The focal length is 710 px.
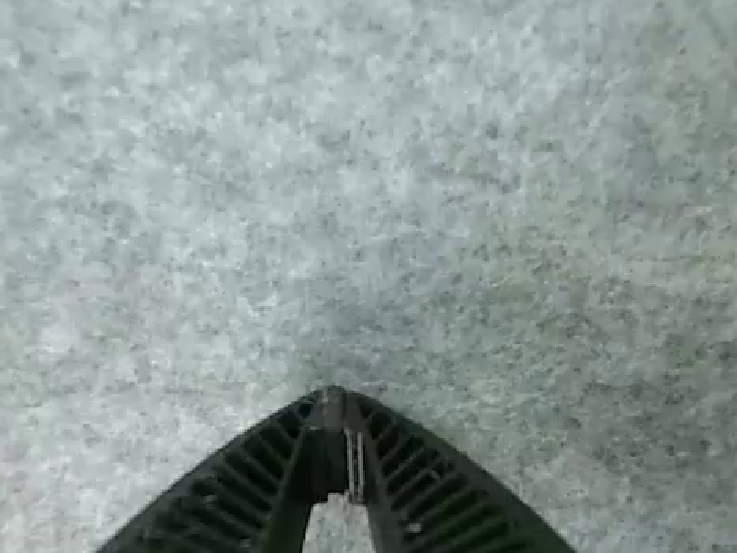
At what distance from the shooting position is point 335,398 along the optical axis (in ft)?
0.390

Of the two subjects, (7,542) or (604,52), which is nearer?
(604,52)

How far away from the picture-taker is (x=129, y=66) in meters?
0.111

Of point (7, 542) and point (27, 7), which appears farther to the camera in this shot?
point (7, 542)

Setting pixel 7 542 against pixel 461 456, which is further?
pixel 7 542

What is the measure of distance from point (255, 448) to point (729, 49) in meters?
0.094

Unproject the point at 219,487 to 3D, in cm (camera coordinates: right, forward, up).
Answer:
(-2.0, 9.7, -2.9)

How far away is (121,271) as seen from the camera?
0.387 feet

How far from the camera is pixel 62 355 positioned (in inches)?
4.78

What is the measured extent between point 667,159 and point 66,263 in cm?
9.8

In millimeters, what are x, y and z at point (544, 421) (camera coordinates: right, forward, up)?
(30, 123, -25)

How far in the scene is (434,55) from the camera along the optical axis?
0.359ft

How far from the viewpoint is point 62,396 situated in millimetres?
123

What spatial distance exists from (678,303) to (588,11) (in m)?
0.049

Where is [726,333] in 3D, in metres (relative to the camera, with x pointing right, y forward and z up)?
(0.059, 0.119, -0.010)

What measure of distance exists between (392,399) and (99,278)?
0.053 meters

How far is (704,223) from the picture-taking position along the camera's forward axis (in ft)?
0.376

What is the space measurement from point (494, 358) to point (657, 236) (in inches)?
1.29

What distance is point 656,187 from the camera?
0.372 feet

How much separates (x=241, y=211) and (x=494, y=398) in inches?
2.08

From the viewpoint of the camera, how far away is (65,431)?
0.408 ft
